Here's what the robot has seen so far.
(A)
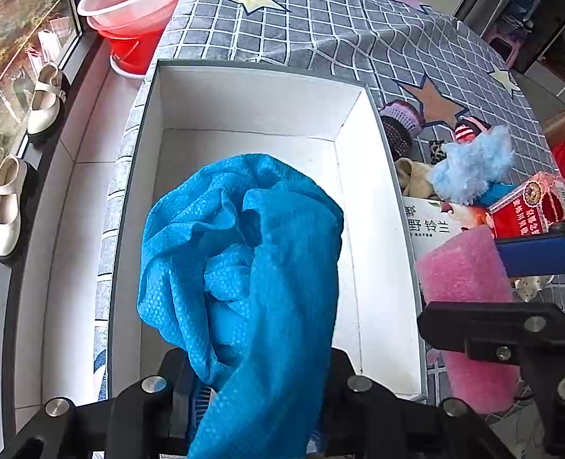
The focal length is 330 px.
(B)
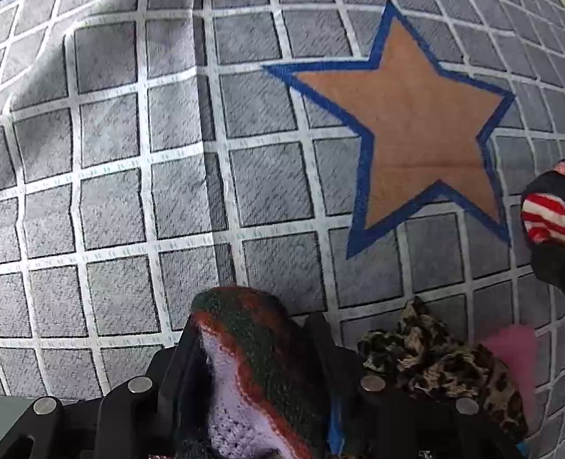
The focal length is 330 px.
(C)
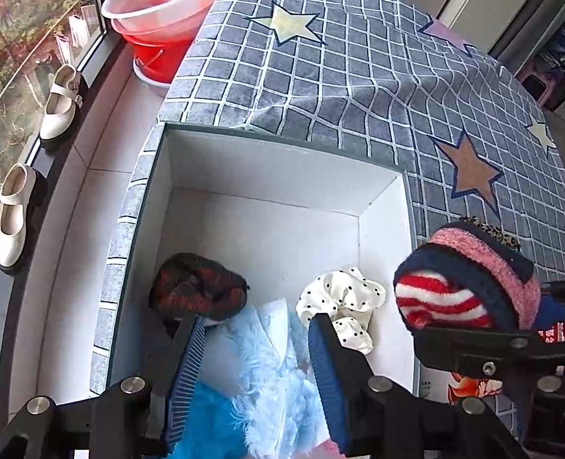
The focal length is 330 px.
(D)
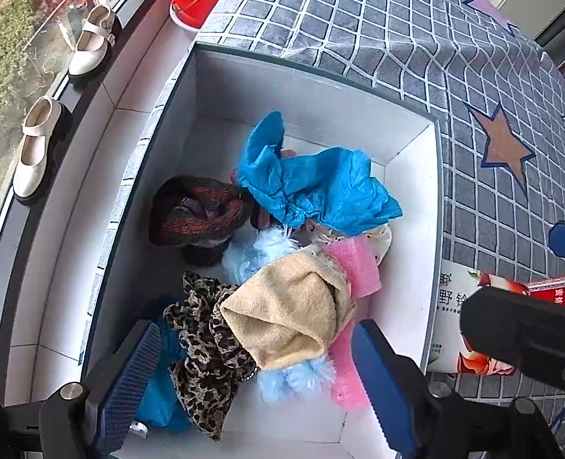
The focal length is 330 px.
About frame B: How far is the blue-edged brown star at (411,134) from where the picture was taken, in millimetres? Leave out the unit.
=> 154
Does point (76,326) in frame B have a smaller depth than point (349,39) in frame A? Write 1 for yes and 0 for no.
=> 1
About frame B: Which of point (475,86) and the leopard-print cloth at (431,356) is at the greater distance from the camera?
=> point (475,86)
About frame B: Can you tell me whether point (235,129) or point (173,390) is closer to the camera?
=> point (173,390)
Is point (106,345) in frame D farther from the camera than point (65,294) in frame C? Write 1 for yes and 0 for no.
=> 0
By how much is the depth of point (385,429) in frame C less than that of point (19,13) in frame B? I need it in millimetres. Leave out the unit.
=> 73
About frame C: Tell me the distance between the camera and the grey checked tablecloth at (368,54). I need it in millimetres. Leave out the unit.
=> 459
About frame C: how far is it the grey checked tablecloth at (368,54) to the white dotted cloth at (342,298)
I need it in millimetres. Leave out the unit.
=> 407
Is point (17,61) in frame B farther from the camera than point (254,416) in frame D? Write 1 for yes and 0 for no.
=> 0
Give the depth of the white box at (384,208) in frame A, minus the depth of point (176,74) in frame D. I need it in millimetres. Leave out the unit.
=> 66
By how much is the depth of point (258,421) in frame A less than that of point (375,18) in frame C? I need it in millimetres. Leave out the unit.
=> 447
